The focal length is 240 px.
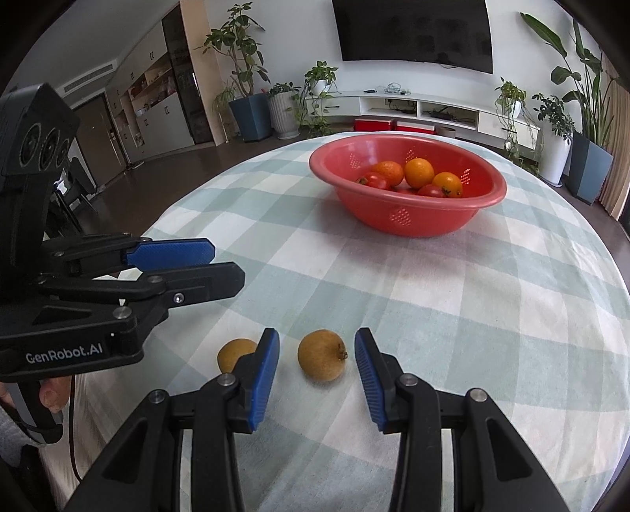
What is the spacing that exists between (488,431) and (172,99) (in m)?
3.985

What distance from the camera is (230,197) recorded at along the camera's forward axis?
30.4 centimetres

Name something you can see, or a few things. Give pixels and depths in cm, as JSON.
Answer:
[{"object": "pale green-and-white checked cloth", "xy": [452, 315], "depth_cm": 14.7}, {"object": "red plastic colander bowl", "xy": [405, 220], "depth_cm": 17.4}]

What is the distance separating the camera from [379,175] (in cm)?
23.7

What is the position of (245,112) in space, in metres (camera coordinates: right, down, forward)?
(-0.737, -1.678, 2.035)

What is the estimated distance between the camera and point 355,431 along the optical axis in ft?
0.354

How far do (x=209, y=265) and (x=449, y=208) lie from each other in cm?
14.7

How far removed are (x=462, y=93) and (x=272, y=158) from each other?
211.4 cm

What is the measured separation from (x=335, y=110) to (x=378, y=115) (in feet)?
1.222

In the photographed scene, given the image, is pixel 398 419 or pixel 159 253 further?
pixel 159 253

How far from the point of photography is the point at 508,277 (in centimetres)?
15.6

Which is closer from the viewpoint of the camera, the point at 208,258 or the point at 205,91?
the point at 208,258

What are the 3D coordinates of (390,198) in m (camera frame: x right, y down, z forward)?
(0.048, -0.049, 0.146)

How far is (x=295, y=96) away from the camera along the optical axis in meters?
1.840

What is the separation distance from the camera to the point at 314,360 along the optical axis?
12.0 cm

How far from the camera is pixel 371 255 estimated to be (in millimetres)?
198

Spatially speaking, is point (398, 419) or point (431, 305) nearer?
point (398, 419)

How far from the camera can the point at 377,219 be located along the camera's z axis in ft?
0.625
